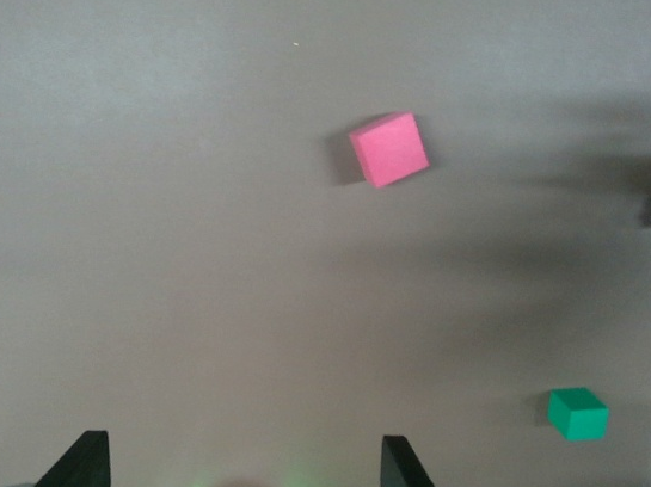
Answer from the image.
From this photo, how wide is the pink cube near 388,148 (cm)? 6.5 centimetres
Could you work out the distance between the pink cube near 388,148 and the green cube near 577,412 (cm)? 43.8 centimetres
